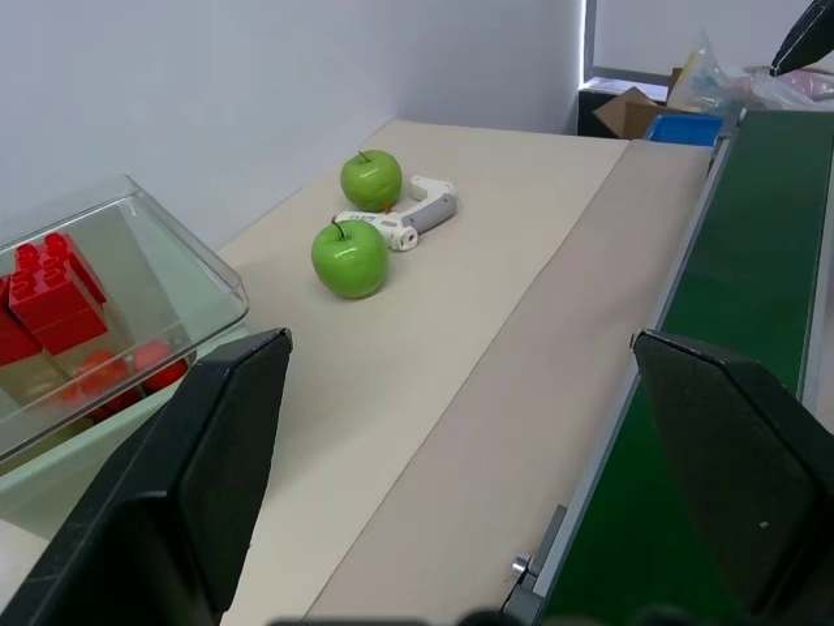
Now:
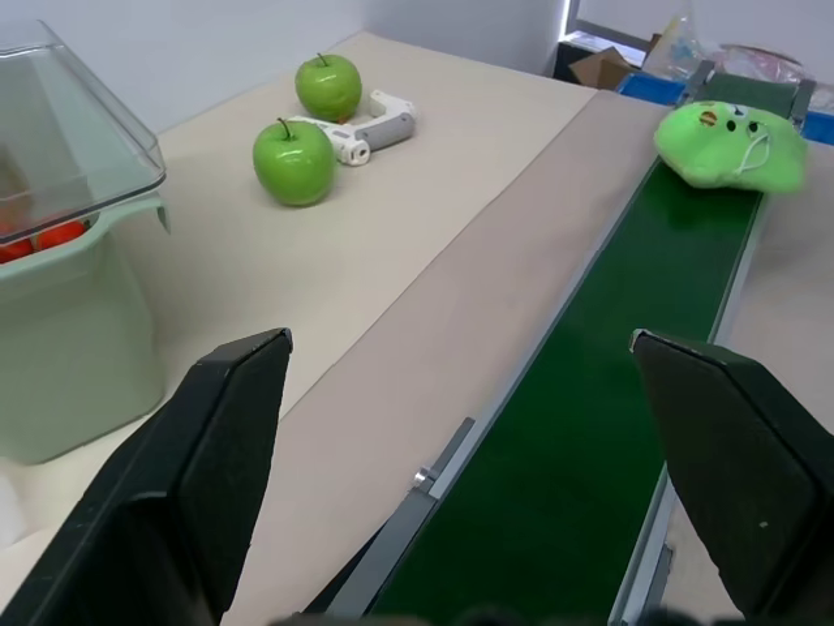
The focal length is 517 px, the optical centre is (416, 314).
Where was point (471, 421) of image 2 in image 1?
[563, 509]
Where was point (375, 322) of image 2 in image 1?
[448, 407]
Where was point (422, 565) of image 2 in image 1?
out of view
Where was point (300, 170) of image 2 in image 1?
[356, 265]
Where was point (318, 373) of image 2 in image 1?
[401, 465]
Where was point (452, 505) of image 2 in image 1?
[559, 602]
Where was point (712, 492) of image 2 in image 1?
on the gripper
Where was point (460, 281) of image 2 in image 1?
[525, 354]
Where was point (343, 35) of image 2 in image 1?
[376, 126]
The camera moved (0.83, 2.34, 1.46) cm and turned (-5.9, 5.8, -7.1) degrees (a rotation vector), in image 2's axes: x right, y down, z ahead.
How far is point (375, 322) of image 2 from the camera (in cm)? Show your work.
Match in image 1: (448, 407)
Lens distortion: small
Without the rotation = (448, 407) rotated by (5.9, -5.8, 7.1) degrees = (387, 353)
Parallax in y = 353 - 322 = 31 px
Pixels from centre = 353 - 314 = 39 px
Depth = (focal length * move down - pixels from centre * move ahead) / parallax = (517 * 2.34 - 39 * 1.46) / 31 = (1209.78 - 56.94) / 31 = 1152.84 / 31 = 37.2 cm
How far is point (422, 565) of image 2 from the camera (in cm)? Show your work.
Match in image 1: out of view, so can't triangulate
Estimated depth ~ 19.6 cm
